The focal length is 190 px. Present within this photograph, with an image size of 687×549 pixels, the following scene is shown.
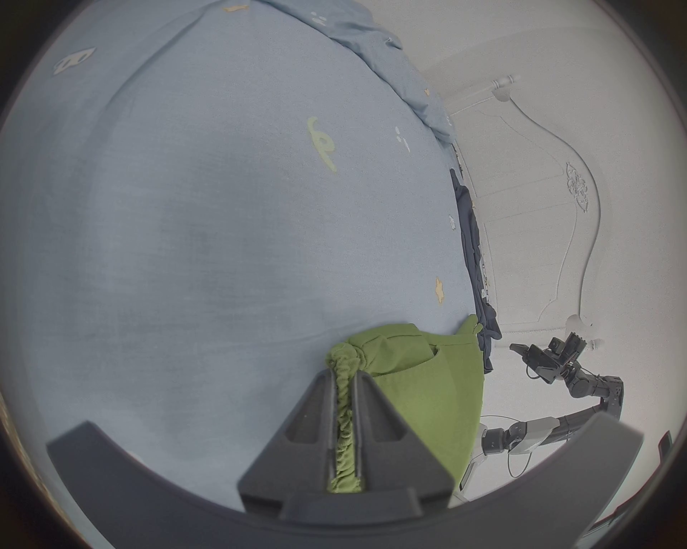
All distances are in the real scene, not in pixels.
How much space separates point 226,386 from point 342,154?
0.172 meters

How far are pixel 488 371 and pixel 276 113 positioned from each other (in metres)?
0.727

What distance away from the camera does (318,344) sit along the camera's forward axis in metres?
0.099

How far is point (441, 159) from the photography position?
46.3 centimetres

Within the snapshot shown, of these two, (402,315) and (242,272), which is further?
(402,315)

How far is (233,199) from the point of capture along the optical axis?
0.076m

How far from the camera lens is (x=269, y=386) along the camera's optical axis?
76 mm

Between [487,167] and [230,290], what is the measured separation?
1122mm

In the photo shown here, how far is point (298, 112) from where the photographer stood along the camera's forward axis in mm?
110

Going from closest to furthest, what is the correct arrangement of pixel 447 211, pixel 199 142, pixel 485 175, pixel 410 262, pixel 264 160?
1. pixel 199 142
2. pixel 264 160
3. pixel 410 262
4. pixel 447 211
5. pixel 485 175

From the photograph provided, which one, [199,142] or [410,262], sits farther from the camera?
[410,262]

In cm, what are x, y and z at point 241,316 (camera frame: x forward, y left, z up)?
(7.3, 4.4, -1.8)

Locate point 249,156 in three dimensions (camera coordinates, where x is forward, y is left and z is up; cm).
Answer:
(8.3, 5.0, 6.4)

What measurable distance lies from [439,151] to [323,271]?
616 millimetres

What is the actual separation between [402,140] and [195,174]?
0.301 meters

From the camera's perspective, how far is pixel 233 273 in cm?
7.4

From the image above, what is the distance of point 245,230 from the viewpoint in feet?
0.261

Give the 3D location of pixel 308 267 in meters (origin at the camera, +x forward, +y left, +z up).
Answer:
(0.102, 0.019, 0.004)

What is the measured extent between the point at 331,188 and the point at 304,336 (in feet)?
0.319

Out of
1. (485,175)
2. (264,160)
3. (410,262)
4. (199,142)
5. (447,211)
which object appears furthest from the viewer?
(485,175)

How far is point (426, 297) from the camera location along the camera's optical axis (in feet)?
0.681

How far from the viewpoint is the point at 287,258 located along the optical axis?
0.093 metres

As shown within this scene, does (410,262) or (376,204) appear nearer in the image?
(376,204)
